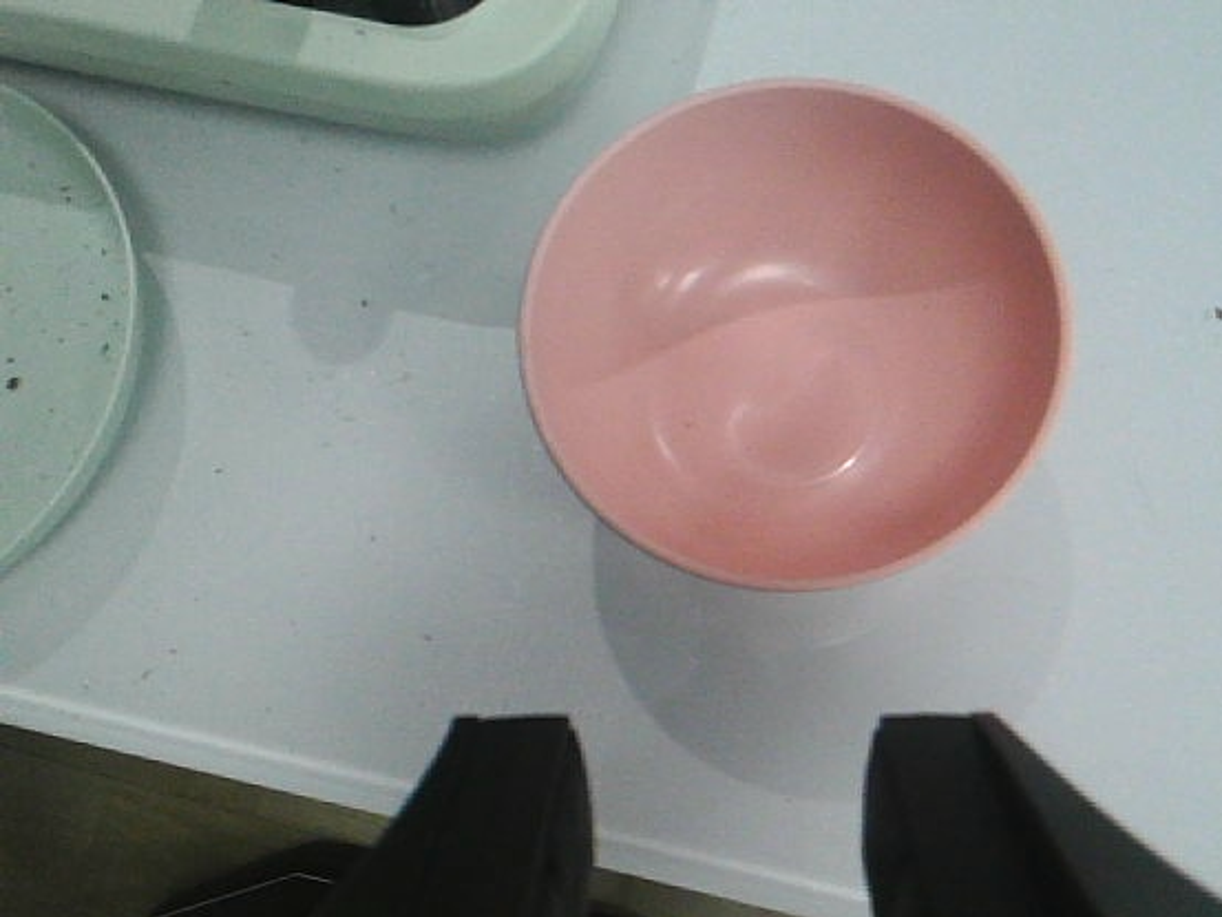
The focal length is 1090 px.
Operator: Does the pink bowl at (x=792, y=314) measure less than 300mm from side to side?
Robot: yes
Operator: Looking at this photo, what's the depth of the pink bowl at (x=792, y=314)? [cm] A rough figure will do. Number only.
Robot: 32
